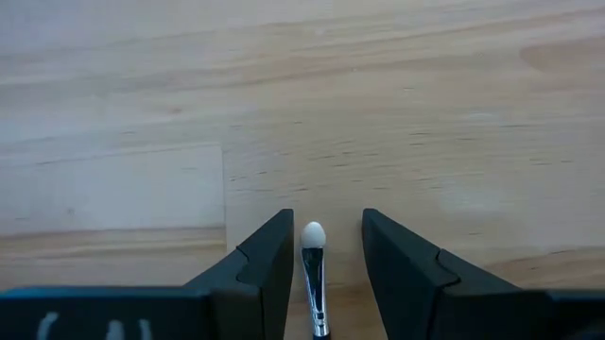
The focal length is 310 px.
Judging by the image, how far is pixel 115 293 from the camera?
0.034 meters

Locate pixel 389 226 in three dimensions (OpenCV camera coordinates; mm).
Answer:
(26, 16, 92)

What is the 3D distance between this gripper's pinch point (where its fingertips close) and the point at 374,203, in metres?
0.019

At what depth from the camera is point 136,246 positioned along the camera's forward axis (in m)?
0.123

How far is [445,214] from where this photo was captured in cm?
11.2

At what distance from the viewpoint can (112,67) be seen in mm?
124

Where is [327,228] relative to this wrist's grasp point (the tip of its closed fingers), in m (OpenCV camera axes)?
(-0.001, 0.002, 0.007)

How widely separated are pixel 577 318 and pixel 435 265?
1.24 inches

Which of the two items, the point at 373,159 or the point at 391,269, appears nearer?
the point at 391,269

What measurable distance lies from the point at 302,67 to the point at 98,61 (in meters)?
0.084

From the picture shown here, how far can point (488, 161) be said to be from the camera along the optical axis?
0.364 feet

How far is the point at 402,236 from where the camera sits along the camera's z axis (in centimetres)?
8.4

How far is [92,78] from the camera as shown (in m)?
0.124

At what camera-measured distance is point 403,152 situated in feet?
0.373

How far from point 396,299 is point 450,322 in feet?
0.074

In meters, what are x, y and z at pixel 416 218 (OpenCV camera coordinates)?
(0.041, 0.017, 0.113)

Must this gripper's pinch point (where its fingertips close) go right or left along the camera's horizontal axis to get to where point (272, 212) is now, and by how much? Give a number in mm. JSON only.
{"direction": "left", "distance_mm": 22}

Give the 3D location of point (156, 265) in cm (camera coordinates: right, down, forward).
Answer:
(-6.0, 3.8, 12.3)

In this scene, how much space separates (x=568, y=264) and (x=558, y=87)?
0.064m

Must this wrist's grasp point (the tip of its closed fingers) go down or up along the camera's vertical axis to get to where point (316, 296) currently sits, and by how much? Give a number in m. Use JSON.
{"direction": "down", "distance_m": 0.026}

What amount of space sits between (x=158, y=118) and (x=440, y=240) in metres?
0.119

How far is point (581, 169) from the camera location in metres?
0.108

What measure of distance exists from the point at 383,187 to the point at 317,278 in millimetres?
41

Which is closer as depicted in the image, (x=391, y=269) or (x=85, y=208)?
(x=391, y=269)
